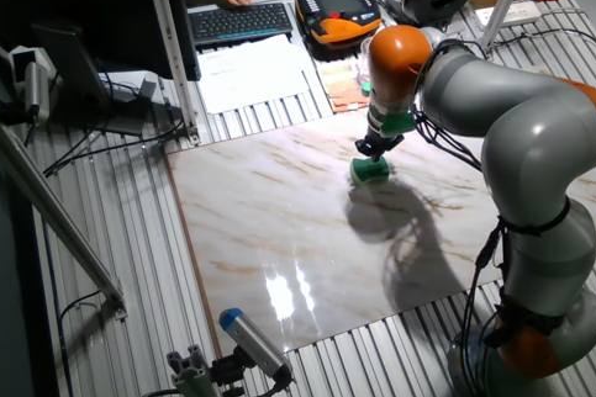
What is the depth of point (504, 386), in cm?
115.4
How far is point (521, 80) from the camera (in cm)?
88.0
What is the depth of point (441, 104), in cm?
93.8
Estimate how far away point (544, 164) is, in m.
0.765
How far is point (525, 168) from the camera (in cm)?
76.6
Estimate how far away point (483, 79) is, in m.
0.900
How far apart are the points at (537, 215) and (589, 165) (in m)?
0.100
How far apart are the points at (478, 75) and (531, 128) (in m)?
0.177
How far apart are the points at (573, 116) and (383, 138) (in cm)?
57.6
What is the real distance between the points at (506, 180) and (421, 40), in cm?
40.3
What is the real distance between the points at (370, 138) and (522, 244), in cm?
54.1
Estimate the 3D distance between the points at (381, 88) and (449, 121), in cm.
22.9
